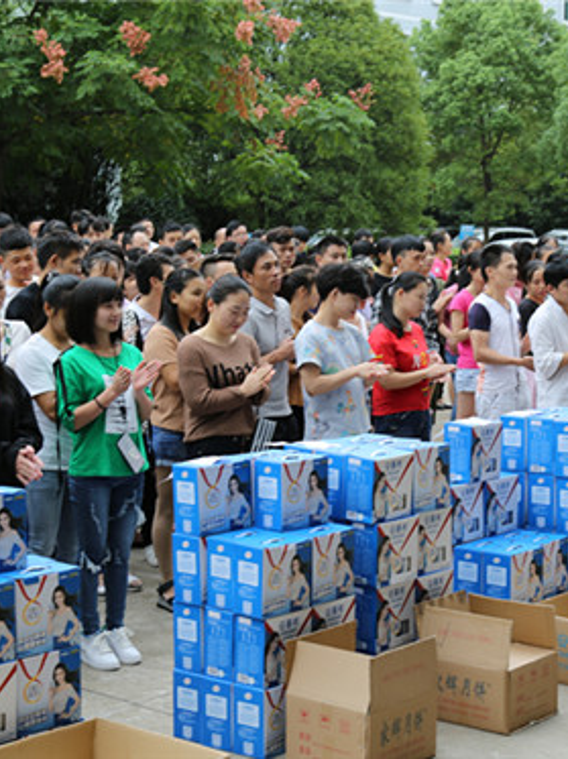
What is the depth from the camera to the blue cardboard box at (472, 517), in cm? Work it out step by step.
Edge pixels: (467, 483), (471, 541)
Real span across the view ≈ 27.2 cm
Span in the image = √((471 − 467)² + (541 − 483)²) = 58 px
Focal length ≈ 1250 px
Depth = focal length × real span ÷ span in the image = 1250 × 27.2 ÷ 58 = 586.2 cm
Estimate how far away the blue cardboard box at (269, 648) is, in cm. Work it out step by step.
Edge pixels: (271, 617), (271, 686)
Real span across the view ≈ 25.3 cm
Span in the image = 686 − 617 = 69 px
Depth = focal length × real span ÷ span in the image = 1250 × 25.3 ÷ 69 = 458.3 cm
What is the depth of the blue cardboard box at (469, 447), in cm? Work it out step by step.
Edge pixels: (472, 417), (472, 482)
Real span across the view ≈ 30.0 cm
Span in the image = 482 − 417 = 65 px
Depth = focal length × real span ÷ span in the image = 1250 × 30.0 ÷ 65 = 576.9 cm
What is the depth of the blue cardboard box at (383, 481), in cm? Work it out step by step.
Edge pixels: (379, 448), (379, 521)
Real span across the view ≈ 29.2 cm
Span in the image = 521 − 448 = 73 px
Depth = focal length × real span ÷ span in the image = 1250 × 29.2 ÷ 73 = 500.0 cm
